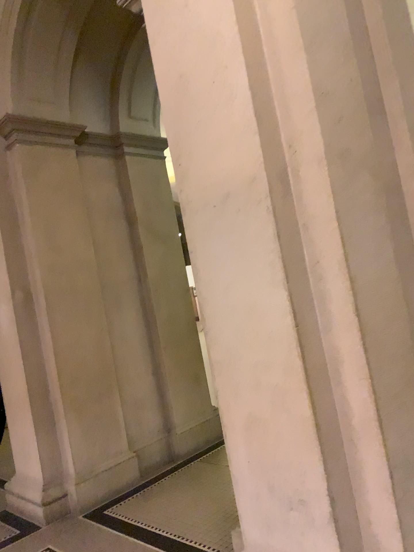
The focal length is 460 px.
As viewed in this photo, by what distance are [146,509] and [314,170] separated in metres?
2.84

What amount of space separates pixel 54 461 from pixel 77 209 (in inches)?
83.4

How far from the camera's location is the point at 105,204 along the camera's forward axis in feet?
14.6

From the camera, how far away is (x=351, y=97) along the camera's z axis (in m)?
2.23

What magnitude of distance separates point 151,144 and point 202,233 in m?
2.94

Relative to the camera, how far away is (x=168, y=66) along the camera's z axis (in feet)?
7.32

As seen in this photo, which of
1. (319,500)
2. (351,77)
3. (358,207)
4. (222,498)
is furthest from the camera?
(222,498)

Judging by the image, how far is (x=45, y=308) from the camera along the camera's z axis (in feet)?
12.3

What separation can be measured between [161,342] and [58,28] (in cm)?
293

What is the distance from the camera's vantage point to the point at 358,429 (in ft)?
6.36

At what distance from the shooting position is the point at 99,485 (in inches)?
148

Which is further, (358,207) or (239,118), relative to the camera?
(358,207)

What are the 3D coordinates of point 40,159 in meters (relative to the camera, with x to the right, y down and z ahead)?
(-1.40, -0.94, 3.91)

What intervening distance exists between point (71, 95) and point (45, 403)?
2.70 metres

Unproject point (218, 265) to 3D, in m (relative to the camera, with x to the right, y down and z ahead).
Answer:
(0.05, -0.02, 2.13)

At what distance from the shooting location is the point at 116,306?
14.1 ft

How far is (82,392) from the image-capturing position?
382cm

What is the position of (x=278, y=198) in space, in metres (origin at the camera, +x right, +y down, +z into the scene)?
(0.31, -0.31, 1.98)

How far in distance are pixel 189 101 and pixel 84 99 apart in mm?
2501

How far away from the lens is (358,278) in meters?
2.08

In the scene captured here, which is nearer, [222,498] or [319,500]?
[319,500]

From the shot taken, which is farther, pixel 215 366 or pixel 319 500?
pixel 215 366

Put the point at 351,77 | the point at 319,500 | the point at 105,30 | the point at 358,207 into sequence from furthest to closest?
the point at 105,30
the point at 351,77
the point at 358,207
the point at 319,500
